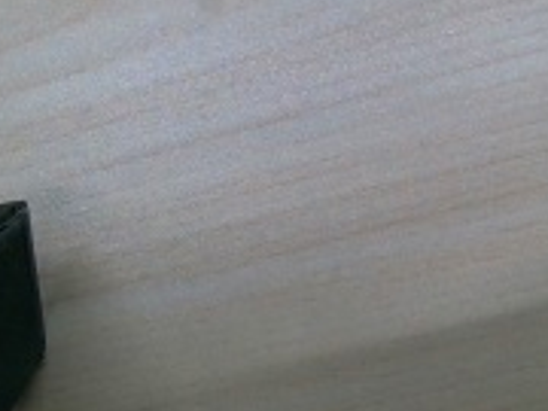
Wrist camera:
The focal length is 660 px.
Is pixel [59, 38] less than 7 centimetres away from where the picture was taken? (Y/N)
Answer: N
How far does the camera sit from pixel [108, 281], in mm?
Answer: Around 102 millimetres
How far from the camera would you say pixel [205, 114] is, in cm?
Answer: Around 10.6 centimetres
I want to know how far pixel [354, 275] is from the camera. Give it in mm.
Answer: Around 100 millimetres
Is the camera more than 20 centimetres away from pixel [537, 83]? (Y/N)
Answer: N
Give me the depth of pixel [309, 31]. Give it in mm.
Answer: Around 108 millimetres
